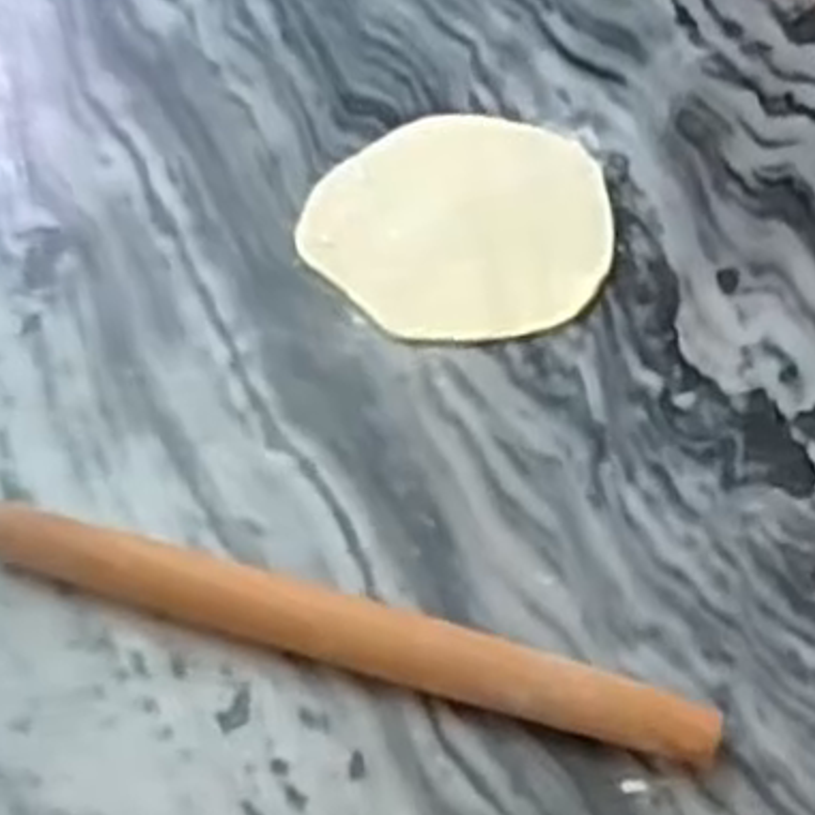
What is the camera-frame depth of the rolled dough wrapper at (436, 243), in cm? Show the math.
Opposite edges: (294, 229), (616, 229)
Physical size across the view: about 14.1 cm
Size in pixels = 616 - 294 = 322 px
Focal length: about 1500 px
Distance from the camera = focal length * physical size / size in pixels = 1500 * 14.1 / 322 = 65.7 cm
